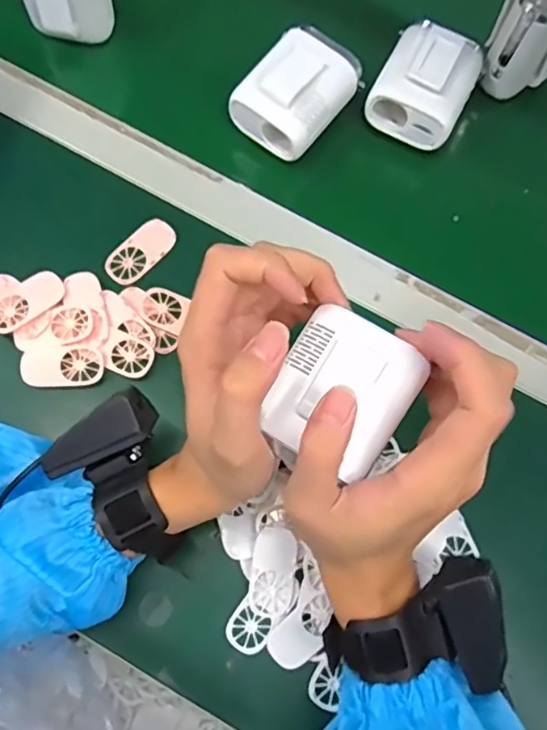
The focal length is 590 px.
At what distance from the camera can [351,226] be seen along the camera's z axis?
1.844ft

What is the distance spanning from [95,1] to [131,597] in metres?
0.452

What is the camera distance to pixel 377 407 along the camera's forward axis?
29.1cm

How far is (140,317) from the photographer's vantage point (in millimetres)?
429

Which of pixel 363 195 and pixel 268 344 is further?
pixel 363 195

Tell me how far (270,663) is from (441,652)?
0.115 metres

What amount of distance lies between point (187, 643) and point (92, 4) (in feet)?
1.583

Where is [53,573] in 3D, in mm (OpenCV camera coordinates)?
(-120, 114, 310)

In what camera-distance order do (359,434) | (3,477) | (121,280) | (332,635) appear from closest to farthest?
(359,434), (332,635), (3,477), (121,280)

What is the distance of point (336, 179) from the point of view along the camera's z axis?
0.525m

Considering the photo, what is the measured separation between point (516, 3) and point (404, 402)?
0.343 meters

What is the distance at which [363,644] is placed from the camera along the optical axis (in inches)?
12.11

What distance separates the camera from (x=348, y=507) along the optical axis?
27.3 cm

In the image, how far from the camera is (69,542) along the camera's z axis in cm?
31.7

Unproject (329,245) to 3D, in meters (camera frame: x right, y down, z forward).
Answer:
(0.042, -0.091, 0.467)

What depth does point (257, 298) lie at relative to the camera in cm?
31.2

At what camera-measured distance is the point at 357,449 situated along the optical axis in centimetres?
29.0

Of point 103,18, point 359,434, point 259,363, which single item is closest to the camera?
point 259,363

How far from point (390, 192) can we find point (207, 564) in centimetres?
35.0

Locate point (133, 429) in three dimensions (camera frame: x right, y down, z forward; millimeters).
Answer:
(-78, 36, 325)

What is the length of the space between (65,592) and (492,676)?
237 mm

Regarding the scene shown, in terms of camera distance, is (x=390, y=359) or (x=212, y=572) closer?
(x=390, y=359)

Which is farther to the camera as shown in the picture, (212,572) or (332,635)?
(212,572)
